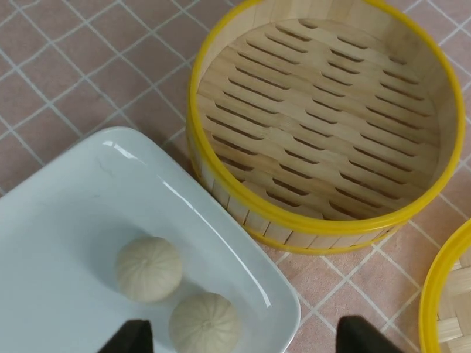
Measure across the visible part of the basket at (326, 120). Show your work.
True size ≈ 22.1 cm
Opposite edges: (187, 127), (463, 127)
Size in the image = 463 − 187 = 276 px
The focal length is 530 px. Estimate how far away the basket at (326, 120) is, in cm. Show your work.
Distance = focal length × true size / size in the image = 530 × 22.1 / 276 = 42.4 cm
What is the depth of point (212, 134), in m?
0.45
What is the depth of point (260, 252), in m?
0.42
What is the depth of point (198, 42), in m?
0.52
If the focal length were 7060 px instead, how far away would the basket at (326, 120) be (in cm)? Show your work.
Distance = focal length × true size / size in the image = 7060 × 22.1 / 276 = 565.3 cm
